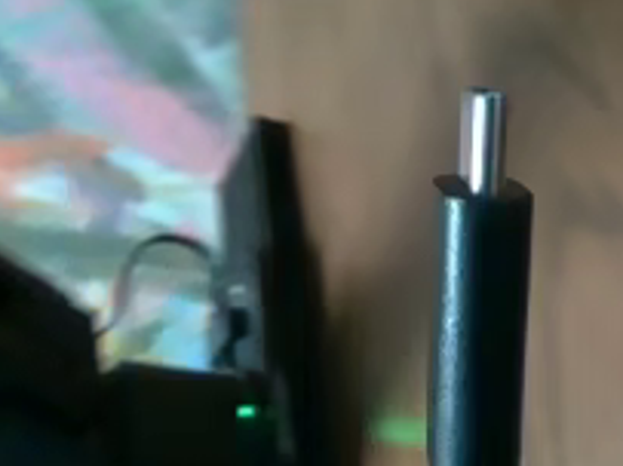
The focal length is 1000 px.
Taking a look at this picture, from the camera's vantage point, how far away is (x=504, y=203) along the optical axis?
80 millimetres

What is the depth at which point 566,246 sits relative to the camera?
302 mm

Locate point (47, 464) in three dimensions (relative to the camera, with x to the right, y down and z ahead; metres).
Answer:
(-0.097, 0.087, 0.385)

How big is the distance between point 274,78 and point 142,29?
0.377 metres

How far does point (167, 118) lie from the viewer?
1.039 meters

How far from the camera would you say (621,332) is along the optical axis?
0.270 meters

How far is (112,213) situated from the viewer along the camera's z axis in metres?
1.120

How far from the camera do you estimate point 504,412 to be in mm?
81

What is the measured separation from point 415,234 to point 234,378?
4.22 inches

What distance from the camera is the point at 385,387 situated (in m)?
0.398

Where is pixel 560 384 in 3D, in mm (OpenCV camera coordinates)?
(75, 46, 291)

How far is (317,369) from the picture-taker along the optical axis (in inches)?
18.06

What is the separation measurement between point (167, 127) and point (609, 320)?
81.6 centimetres

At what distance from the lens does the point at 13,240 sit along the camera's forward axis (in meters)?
1.138

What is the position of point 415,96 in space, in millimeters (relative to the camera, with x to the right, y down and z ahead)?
(46, -59, 432)
